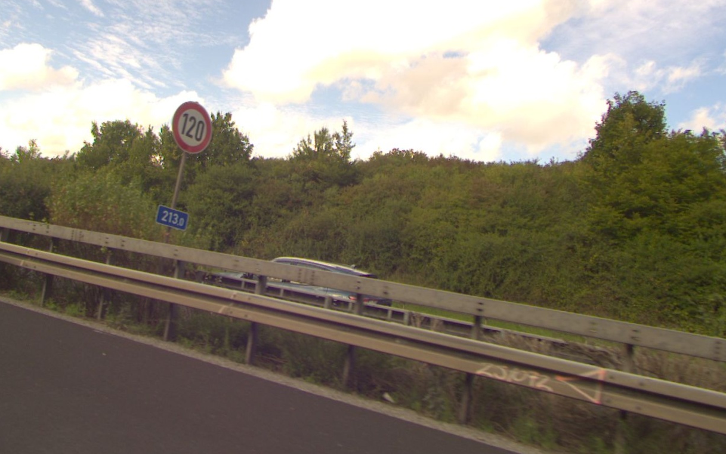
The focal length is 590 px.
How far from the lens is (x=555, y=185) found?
39.0 meters

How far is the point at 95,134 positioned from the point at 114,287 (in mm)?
64429

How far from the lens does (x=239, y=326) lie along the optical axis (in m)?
7.75

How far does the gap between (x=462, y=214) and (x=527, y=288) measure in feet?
23.4

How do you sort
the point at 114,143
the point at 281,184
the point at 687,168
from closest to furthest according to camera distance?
the point at 687,168 < the point at 281,184 < the point at 114,143

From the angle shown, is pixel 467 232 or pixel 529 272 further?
pixel 467 232

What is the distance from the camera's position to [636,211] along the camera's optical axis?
35.5 metres

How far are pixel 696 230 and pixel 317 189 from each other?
25360 mm

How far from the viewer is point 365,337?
6252 mm

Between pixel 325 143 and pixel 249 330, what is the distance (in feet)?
144

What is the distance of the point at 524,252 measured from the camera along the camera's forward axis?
31.5 m

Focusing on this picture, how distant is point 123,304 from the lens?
812 centimetres

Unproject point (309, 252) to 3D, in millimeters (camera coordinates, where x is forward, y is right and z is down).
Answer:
(38012, -3485, 1580)

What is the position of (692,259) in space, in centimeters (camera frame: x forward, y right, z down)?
(2871, 1460, 141)

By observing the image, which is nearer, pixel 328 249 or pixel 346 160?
pixel 328 249

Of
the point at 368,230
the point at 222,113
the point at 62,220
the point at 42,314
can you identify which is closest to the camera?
the point at 42,314

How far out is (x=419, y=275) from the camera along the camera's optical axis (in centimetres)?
3464

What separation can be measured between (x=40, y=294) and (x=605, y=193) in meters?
30.2

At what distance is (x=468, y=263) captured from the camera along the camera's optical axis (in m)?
32.3

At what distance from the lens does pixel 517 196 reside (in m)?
35.1

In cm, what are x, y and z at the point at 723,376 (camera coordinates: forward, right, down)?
(655, 362, 146)

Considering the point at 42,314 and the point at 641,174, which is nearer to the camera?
the point at 42,314

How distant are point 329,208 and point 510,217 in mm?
11928
